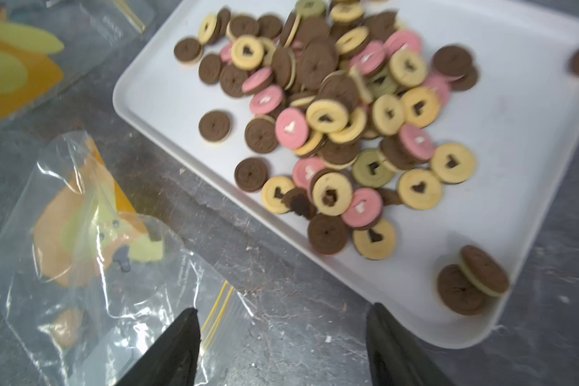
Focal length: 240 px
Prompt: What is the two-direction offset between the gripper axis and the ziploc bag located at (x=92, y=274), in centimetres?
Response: 17.4 centimetres to the left and 7.8 centimetres down

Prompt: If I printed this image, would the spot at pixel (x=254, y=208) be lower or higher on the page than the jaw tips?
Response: higher

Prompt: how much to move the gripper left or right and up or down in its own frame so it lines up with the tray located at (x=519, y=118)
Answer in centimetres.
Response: 19.5 centimetres to the right and 4.7 centimetres up

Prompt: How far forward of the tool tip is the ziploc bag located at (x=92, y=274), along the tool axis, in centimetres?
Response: 10.3 centimetres

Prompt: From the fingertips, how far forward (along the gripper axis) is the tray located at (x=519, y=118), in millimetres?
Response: 140 millimetres

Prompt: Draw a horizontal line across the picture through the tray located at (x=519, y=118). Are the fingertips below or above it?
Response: below

